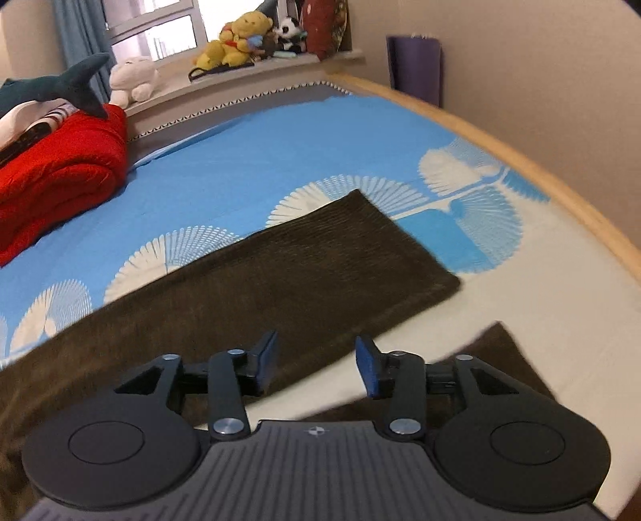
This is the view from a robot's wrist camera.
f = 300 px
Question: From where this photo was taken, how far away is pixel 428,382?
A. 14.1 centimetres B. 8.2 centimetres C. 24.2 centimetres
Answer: B

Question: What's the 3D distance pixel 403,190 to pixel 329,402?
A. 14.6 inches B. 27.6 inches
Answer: A

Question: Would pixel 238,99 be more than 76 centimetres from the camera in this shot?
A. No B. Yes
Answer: B

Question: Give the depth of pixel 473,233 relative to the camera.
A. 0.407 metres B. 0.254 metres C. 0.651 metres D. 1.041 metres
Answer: A

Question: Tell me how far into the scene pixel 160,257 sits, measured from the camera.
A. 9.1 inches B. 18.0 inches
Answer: B

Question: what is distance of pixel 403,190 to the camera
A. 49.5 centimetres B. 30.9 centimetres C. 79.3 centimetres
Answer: A

